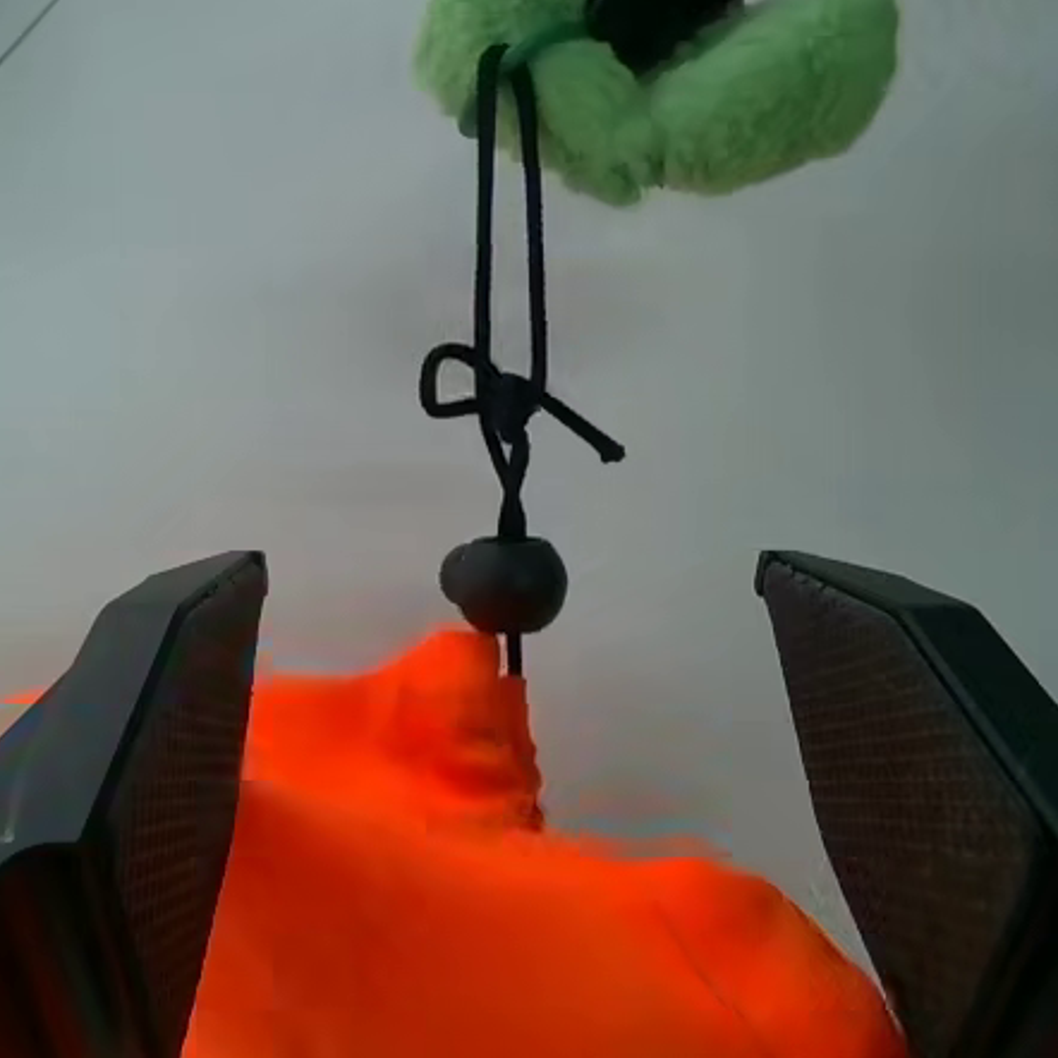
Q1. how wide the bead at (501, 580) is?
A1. 18 mm

